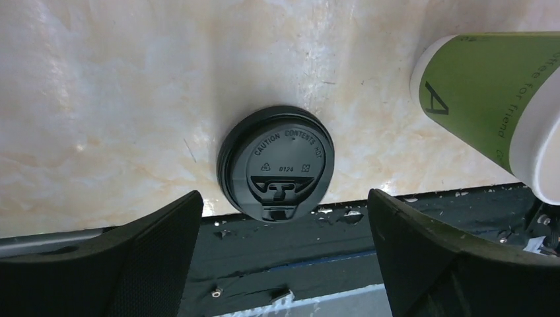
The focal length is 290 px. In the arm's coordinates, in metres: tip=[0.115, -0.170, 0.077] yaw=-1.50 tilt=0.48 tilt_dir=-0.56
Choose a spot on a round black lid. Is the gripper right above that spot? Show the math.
Round black lid: pixel (277, 151)
Going straight down, the gripper lands at: (261, 151)
Gap right in the picture ≈ 0.012 m
Gap up in the picture ≈ -0.002 m
Picture right, in the arm's axes = (cos(yaw), sin(yaw)) = (cos(-1.50), sin(-1.50)) = (0.071, -0.997)
Picture up, in the arm's axes = (-sin(yaw), cos(yaw)) = (0.997, 0.071)
Move = gap right × picture right + gap up × picture up = 0.012 × (0.071, -0.997) + (-0.002) × (0.997, 0.071) = (-0.001, -0.012) m
Goal = tip + move = (0.115, -0.170) + (-0.001, -0.012) = (0.114, -0.182) m
Distance to move = √((-0.001)² + (-0.012)²) = 0.012 m
Lined up (within 0.02 m)? 0.012 < 0.02, so yes
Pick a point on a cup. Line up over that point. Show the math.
Cup: pixel (485, 80)
Going straight down, the gripper lands at: (261, 151)
Gap right in the picture ≈ 0.115 m
Gap up in the picture ≈ 0.052 m
Picture right, in the arm's axes = (cos(yaw), sin(yaw)) = (cos(-1.50), sin(-1.50)) = (0.071, -0.997)
Picture up, in the arm's axes = (-sin(yaw), cos(yaw)) = (0.997, 0.071)
Move = gap right × picture right + gap up × picture up = 0.115 × (0.071, -0.997) + 0.052 × (0.997, 0.071) = (0.060, -0.111) m
Goal = tip + move = (0.115, -0.170) + (0.060, -0.111) = (0.175, -0.281) m
Distance to move = √(0.060² + (-0.111)²) = 0.126 m
Already lined up (within 0.02 m)? 0.126 ≥ 0.02, so no
